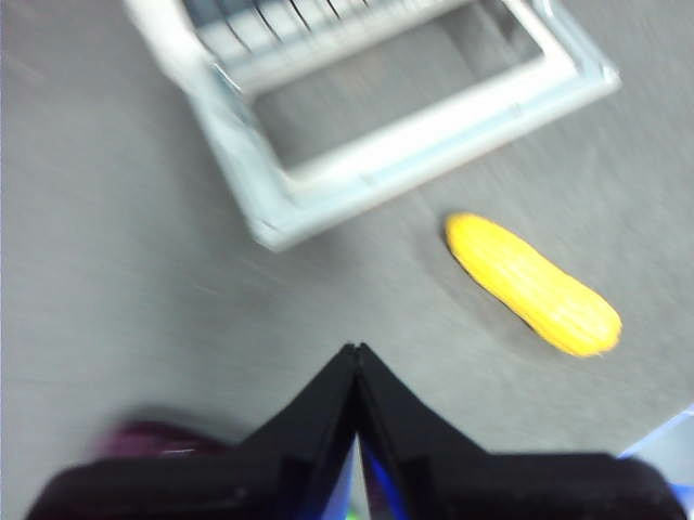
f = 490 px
- Lateral shift needed to align the end effector with the corn? (Unit: cm) Leave out the unit. Count right as positive.
= 12
- Forward gap along the gripper's axis between gripper tips and the corn? (Unit: cm) Leave out the unit.
= 20
